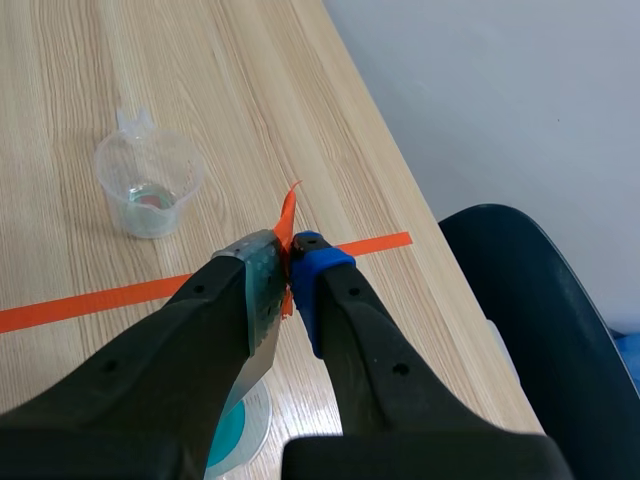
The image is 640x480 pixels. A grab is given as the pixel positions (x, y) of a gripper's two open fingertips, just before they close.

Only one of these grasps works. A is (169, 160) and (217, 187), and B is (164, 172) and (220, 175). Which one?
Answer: B

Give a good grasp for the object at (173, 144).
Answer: [[174, 201], [193, 219]]

